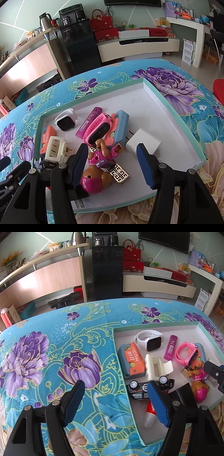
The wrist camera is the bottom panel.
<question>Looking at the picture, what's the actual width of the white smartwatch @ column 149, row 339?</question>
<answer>5.9 cm</answer>
